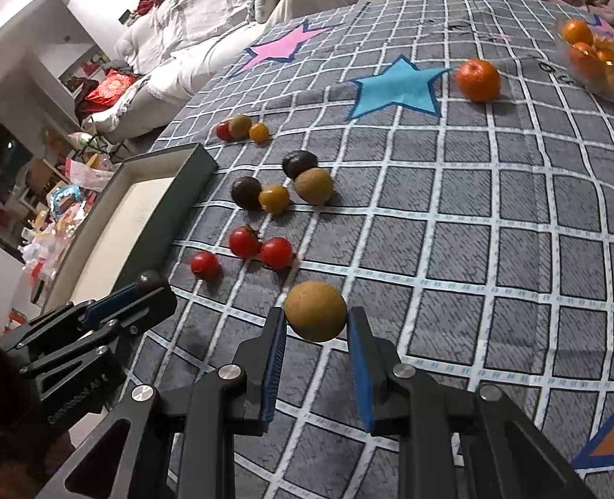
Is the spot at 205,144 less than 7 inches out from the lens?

No

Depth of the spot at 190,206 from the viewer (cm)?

27 centimeters

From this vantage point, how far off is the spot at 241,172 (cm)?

26 centimeters

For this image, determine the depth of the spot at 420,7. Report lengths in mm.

344 millimeters

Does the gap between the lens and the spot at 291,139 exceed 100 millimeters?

Yes

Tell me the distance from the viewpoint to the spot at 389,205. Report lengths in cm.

18 centimeters

